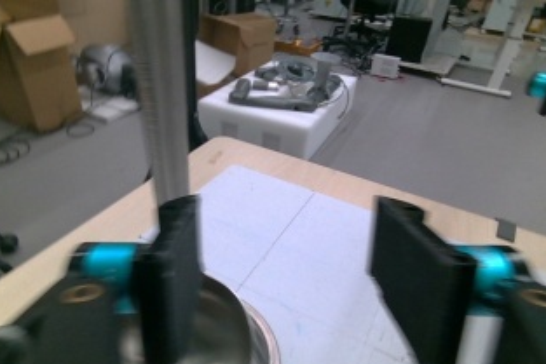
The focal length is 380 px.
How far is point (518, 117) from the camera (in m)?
2.56
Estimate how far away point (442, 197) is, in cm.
170.0
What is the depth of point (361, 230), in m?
0.45
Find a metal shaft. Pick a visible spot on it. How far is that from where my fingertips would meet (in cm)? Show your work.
Where the fingertips would meet: at (281, 234), depth ≈ 11.4 cm
Metal shaft: at (157, 18), depth ≈ 14.9 cm
Forward = object depth − fingertip depth = 14.9 − 11.4 = 3.5 cm
Right of the fingertips ≈ -4.6 cm
Down from the fingertips ≈ -8.3 cm
Straight-line distance = √(forward² + right² + down²) = √(3.5² + (-4.6)² + (-8.3)²) = 10.1 cm
